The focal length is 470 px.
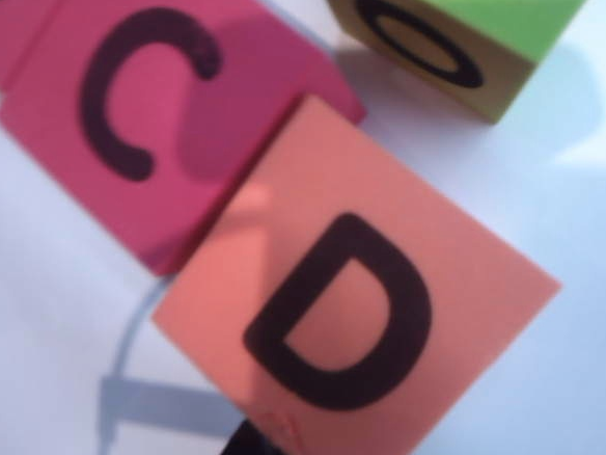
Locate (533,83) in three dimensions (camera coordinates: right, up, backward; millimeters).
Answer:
(56, 35, -115)

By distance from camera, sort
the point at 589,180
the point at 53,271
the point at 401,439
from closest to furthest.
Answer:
the point at 401,439
the point at 589,180
the point at 53,271

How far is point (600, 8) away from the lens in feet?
0.363

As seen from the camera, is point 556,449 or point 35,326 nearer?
point 556,449

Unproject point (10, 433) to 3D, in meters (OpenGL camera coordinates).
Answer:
(-0.100, -0.071, -0.163)

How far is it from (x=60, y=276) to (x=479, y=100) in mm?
136

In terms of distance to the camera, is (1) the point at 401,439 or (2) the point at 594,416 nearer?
(1) the point at 401,439

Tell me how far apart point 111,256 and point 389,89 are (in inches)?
3.86

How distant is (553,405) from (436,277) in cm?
6.8

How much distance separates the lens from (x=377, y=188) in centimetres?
7.7

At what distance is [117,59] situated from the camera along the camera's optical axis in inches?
3.54

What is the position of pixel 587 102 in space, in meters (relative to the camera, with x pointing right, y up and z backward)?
(0.068, 0.030, -0.112)

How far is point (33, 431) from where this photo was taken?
0.160 metres

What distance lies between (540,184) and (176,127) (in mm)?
86

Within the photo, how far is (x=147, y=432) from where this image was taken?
0.485 ft

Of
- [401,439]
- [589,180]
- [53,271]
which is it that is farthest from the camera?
[53,271]

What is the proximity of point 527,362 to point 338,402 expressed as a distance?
0.062 meters

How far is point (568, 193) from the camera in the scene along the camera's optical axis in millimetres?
113

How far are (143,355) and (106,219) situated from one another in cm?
7.1

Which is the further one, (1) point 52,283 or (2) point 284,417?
(1) point 52,283

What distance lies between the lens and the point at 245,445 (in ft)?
0.274

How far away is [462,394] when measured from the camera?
0.073 meters

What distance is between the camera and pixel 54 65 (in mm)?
94
